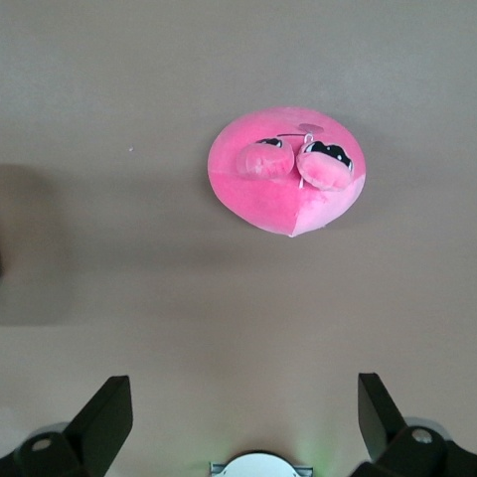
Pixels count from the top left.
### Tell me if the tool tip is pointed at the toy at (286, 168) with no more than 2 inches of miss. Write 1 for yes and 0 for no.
0

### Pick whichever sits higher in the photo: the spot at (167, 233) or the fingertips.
The spot at (167, 233).

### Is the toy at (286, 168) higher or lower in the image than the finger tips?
Higher.

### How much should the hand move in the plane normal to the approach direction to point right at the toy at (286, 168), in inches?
1.1 inches to the right, 4.0 inches up.

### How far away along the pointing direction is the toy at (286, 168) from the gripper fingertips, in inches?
8.0 inches.

